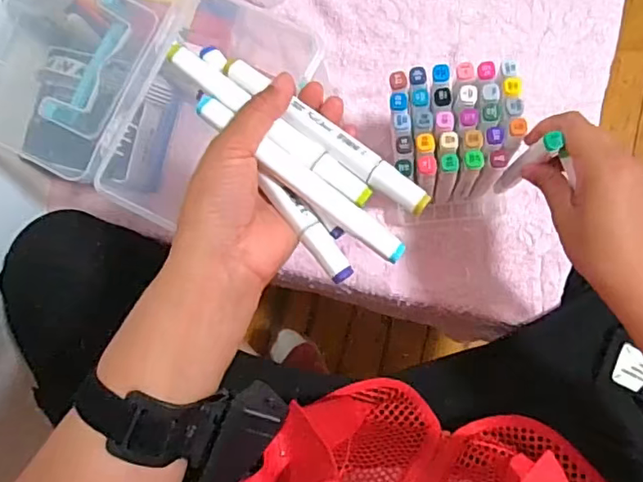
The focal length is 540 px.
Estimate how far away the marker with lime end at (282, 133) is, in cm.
33.9
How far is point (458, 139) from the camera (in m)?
0.43
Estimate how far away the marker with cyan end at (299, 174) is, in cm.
33.2
